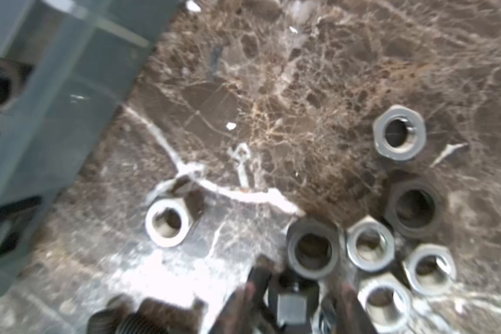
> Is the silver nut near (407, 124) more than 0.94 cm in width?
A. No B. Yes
B
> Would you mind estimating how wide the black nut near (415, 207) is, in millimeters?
24 mm
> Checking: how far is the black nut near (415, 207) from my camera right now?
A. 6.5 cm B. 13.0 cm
B
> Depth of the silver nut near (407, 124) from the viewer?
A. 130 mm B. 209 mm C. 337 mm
A
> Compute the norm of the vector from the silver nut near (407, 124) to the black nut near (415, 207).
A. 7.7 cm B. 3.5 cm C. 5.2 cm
B
